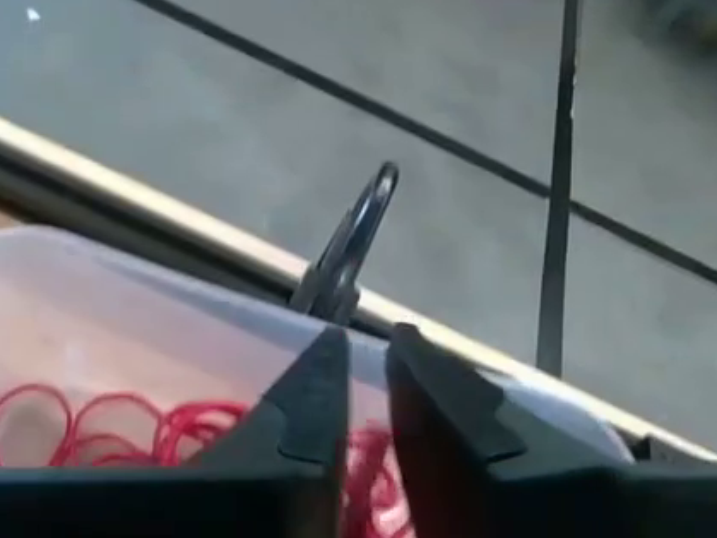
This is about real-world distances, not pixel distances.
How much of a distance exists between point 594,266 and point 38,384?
1720 mm

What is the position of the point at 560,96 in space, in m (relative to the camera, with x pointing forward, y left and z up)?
(2.163, -0.770, 0.660)

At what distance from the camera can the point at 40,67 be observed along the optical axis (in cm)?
133.7

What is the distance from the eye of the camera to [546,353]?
144.4 centimetres

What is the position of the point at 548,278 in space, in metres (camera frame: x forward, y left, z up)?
(1.596, -0.529, -0.025)

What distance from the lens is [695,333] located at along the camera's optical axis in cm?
171.0

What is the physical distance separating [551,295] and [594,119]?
0.959 metres

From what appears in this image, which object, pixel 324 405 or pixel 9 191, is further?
pixel 9 191

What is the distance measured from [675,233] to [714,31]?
167.8cm

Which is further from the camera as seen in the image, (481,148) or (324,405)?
(481,148)

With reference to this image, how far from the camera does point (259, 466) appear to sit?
5.7 centimetres

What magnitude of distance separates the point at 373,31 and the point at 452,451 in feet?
6.792

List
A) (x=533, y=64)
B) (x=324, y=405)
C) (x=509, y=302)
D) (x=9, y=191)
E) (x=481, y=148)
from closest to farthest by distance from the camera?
(x=324, y=405)
(x=9, y=191)
(x=509, y=302)
(x=481, y=148)
(x=533, y=64)

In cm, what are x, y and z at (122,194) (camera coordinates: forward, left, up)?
(22.5, 9.8, 3.1)

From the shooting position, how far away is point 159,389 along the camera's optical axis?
7.96 inches

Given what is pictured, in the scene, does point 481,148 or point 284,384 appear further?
point 481,148

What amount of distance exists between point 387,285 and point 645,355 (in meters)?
0.774

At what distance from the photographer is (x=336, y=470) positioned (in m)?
0.064

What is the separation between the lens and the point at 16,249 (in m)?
0.132

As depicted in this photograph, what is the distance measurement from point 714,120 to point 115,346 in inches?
115.25

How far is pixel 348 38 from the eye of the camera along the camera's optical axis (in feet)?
6.135

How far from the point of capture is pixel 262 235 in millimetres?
1315

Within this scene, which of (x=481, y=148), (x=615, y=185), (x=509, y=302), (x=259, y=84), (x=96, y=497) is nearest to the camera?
(x=96, y=497)
